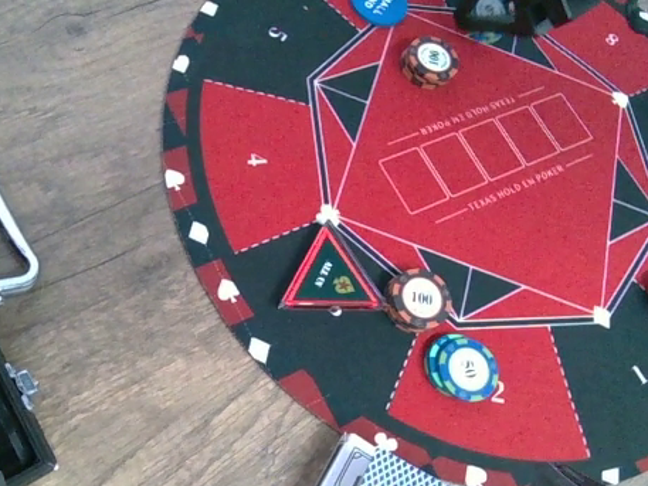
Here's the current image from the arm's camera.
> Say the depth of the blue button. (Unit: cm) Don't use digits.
forty-four centimetres
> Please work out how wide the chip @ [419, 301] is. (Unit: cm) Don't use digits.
four centimetres
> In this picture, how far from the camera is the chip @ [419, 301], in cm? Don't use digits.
thirty-five centimetres
